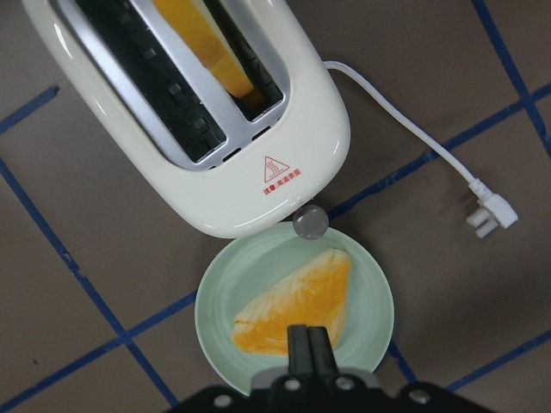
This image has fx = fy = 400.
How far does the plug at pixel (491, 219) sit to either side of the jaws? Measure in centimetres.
right: 19.2
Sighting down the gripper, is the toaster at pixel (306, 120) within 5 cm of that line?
nope
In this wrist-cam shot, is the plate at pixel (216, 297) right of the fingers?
nope
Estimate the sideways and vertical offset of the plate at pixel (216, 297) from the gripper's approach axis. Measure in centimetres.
left: 7.6; down: 5.9
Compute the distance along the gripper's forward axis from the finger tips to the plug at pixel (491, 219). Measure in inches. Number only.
9.0
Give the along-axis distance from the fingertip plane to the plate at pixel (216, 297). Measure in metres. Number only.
0.243
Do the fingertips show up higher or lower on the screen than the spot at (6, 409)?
higher
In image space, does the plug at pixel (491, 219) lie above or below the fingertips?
above
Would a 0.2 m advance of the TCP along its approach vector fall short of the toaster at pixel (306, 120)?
nope
